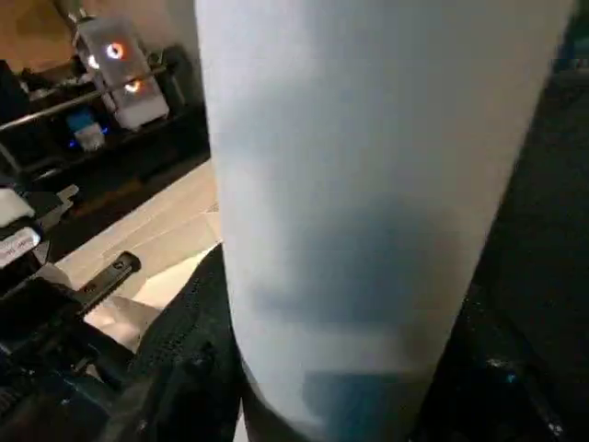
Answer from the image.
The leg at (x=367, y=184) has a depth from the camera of 4.6 centimeters.
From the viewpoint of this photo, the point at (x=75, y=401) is 19.8 centimeters away.
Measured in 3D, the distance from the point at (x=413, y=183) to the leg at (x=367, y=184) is 0.6 centimeters.
